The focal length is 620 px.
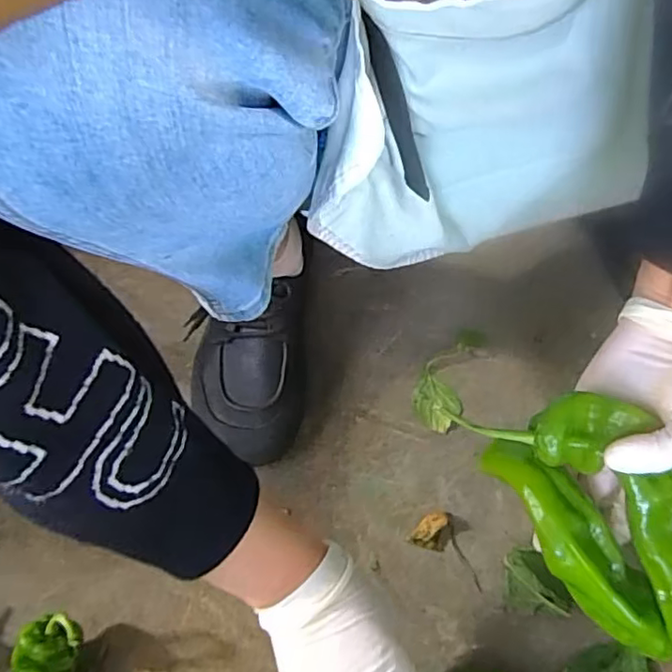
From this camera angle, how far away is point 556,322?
569 mm

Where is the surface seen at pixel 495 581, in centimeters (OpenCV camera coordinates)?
(12.8, 19.7, 48.1)

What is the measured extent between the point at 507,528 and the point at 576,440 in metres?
0.182

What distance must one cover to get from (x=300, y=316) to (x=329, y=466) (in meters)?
0.136

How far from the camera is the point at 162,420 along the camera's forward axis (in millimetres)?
311

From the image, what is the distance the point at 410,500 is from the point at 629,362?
0.231 m

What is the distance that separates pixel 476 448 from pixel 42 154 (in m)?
0.428

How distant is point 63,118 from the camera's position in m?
0.173

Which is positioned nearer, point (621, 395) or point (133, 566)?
point (621, 395)

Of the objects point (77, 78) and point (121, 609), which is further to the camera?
point (121, 609)

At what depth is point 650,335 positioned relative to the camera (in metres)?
0.347

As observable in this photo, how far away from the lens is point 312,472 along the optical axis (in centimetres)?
53.7

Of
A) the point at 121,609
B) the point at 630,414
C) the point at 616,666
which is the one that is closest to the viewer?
the point at 630,414

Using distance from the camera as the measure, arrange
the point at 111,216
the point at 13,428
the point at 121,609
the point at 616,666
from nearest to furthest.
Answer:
the point at 111,216
the point at 13,428
the point at 616,666
the point at 121,609

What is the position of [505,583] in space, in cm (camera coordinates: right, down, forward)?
(13.6, 19.7, 47.8)

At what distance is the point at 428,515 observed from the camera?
0.505m

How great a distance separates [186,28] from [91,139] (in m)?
0.040

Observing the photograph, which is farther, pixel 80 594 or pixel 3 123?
pixel 80 594

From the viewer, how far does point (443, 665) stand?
0.460 m

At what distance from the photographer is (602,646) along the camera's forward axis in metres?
0.442

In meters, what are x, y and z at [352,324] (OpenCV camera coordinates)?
(0.018, -0.011, 0.605)

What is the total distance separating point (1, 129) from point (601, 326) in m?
0.514

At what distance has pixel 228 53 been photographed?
0.616 feet
